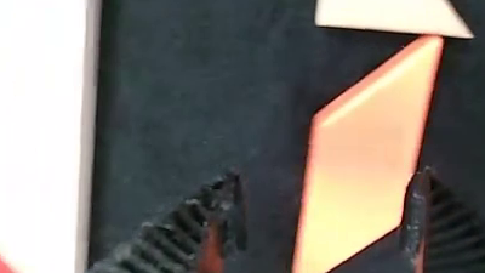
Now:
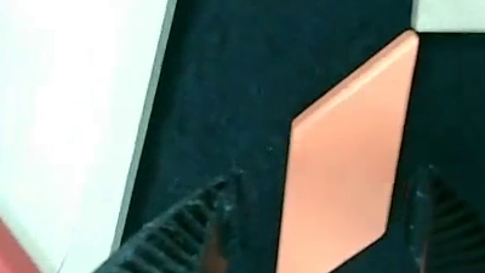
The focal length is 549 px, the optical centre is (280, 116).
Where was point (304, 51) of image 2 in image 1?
[228, 44]
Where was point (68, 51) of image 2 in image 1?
[7, 70]
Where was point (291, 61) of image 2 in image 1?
[217, 54]
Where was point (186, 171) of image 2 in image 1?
[136, 170]
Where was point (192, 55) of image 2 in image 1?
[122, 59]
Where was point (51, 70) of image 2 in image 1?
out of view
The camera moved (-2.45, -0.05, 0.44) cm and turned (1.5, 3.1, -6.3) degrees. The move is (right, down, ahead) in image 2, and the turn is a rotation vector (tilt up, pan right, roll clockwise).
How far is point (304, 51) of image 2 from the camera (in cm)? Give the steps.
Same point in image 1: (228, 44)
Lens distortion: small
Without the rotation = (228, 44) rotated by (-1.5, -3.1, 6.3) degrees = (206, 51)
Parallax in x = 206 − 304 = -98 px
Pixels from centre = 206 − 280 = -74 px
Depth = (focal length × move right − pixels from centre × move ahead) ÷ parallax = (549 × (-2.45) − (-74) × 0.44) ÷ (-98) = (-1345.05 − (-32.56)) ÷ (-98) = -1312.49 ÷ (-98) = 13.4 cm
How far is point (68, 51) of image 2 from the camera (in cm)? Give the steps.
Same point in image 1: (7, 70)
Lens distortion: small
Without the rotation = (7, 70) rotated by (-1.5, -3.1, 6.3) degrees = (-24, 51)
Parallax in x = -24 − 68 = -92 px
Pixels from centre = -24 − 280 = -304 px
Depth = (focal length × move right − pixels from centre × move ahead) ÷ parallax = (549 × (-2.45) − (-304) × 0.44) ÷ (-92) = (-1345.05 − (-133.76)) ÷ (-92) = -1211.29 ÷ (-92) = 13.2 cm
